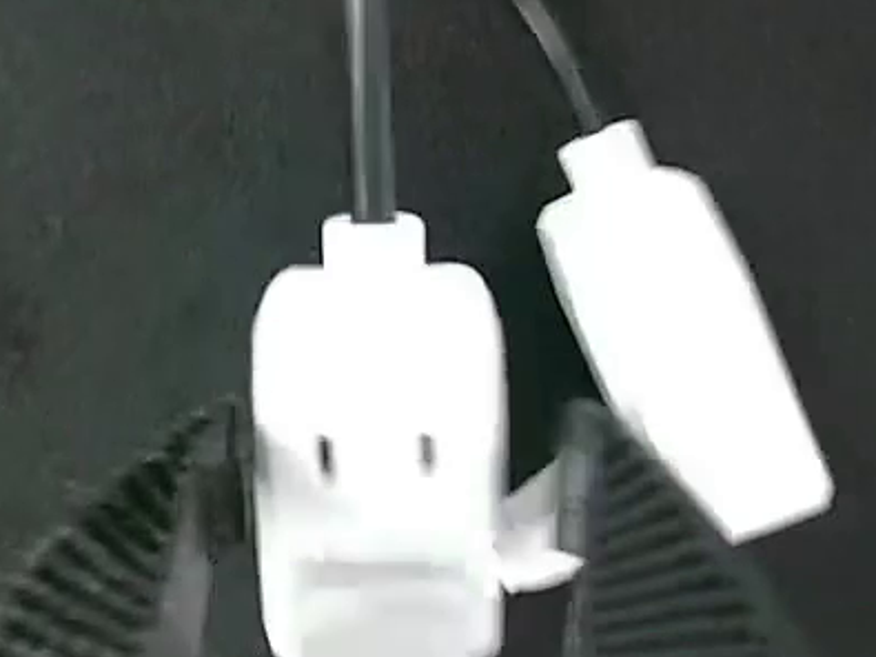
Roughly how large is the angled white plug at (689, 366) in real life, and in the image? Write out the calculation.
True span: about 5.5 cm
Endpoints: (591, 136), (761, 534)
Span in the image = sqrt((761 - 591)^2 + (534 - 136)^2) = 433 px
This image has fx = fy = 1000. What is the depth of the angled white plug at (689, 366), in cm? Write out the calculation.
Distance = focal length * true span / span in the image = 1000 * 5.5 / 433 = 12.7 cm
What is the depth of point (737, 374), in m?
0.12
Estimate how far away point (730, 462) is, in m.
0.12
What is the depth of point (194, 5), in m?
0.14
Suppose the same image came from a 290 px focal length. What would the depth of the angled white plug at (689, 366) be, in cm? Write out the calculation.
Distance = focal length * true span / span in the image = 290 * 5.5 / 433 = 3.7 cm
